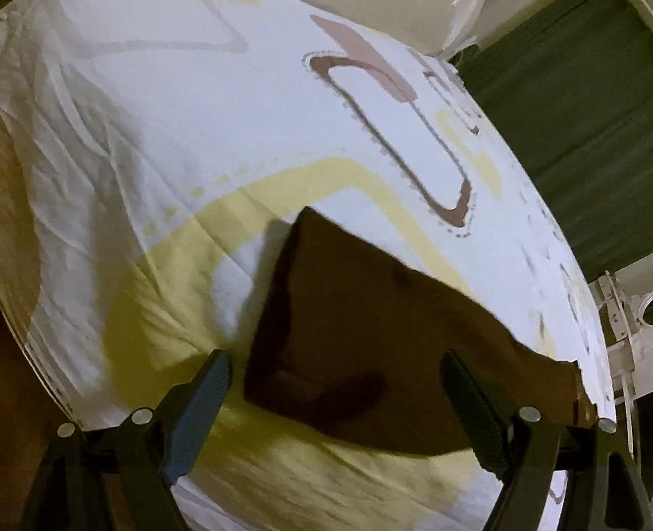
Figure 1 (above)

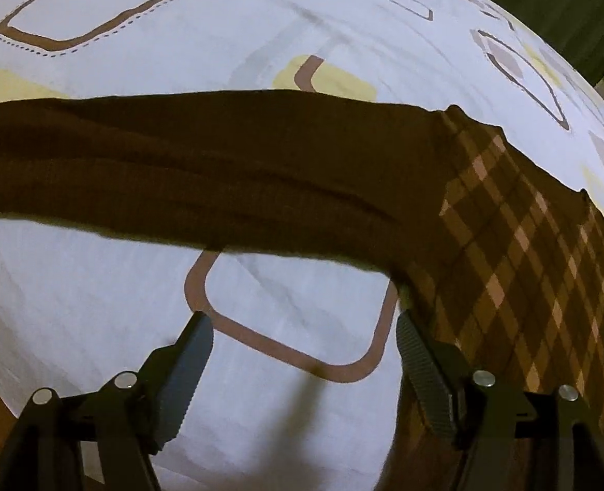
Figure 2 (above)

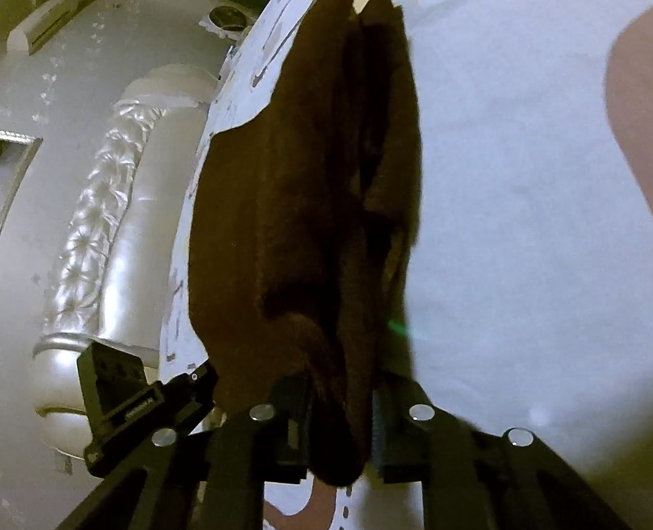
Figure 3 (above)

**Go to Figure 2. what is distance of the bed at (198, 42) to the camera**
9.1 inches or so.

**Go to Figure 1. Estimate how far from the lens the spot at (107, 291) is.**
I'd say 3.5 inches.

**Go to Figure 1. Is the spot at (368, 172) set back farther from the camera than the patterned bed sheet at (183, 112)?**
Yes.

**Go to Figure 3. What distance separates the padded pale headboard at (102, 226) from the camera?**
The depth is 42.9 inches.

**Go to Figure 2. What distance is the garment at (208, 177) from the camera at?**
The garment at (208, 177) sits about 6.6 inches away.

